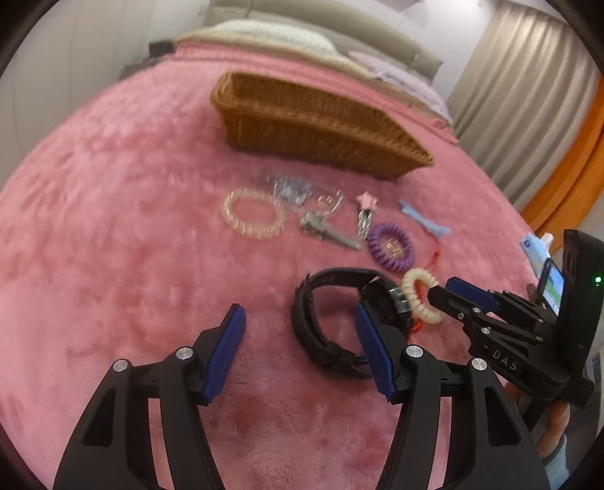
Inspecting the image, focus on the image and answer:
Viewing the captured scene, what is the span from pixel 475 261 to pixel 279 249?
10.86 inches

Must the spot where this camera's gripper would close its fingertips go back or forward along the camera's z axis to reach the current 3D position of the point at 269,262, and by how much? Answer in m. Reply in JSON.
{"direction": "forward", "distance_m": 0.023}

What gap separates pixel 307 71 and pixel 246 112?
2.891 feet

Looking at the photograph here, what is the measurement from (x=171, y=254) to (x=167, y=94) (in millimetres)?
356

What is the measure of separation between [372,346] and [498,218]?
663mm

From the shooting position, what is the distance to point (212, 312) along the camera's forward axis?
0.12 m

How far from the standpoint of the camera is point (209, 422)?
0.271 feet

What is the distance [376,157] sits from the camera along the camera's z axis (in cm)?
25.1

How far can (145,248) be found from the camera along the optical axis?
0.13 m

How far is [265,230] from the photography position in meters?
0.17

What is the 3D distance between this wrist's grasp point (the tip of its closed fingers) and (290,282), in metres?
0.02

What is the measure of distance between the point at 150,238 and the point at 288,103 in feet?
0.99

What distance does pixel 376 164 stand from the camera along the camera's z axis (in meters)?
0.27

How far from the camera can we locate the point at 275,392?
104 mm

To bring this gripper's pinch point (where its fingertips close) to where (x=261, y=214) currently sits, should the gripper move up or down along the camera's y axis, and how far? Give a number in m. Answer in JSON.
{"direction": "up", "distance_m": 0.062}

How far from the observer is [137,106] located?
0.795 ft

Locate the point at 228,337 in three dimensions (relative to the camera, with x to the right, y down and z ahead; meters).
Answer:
(-0.031, 0.037, 0.089)

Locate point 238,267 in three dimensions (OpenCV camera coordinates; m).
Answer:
(-0.040, 0.011, 0.143)

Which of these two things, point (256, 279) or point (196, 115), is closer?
point (256, 279)

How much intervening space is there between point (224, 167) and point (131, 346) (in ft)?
0.56

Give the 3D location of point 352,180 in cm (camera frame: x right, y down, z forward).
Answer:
(5.9, -8.2, 26.1)

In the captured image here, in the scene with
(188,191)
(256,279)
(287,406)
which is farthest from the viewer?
(188,191)

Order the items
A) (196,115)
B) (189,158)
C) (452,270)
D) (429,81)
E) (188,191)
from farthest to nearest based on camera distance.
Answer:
1. (429,81)
2. (196,115)
3. (452,270)
4. (189,158)
5. (188,191)

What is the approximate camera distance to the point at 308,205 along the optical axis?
205 mm

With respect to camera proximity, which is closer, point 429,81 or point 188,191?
point 188,191

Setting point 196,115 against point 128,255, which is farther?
point 196,115

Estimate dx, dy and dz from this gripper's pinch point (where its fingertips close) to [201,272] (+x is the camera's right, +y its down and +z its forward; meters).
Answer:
(-0.061, -0.021, 0.001)
